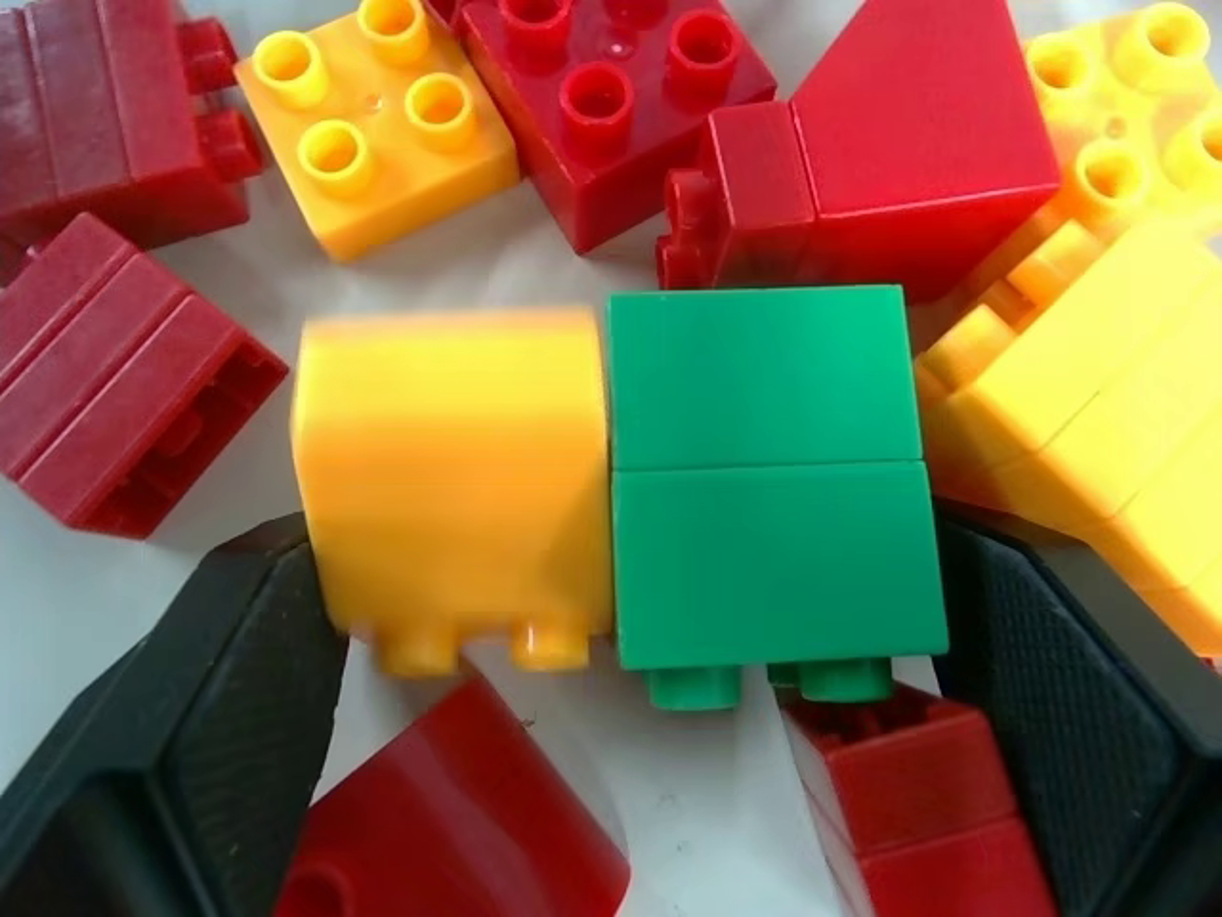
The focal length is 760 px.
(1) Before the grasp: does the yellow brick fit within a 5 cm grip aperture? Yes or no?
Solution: Yes.
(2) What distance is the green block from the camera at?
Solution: About 7.8 cm.
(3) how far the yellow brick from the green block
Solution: 3.3 cm
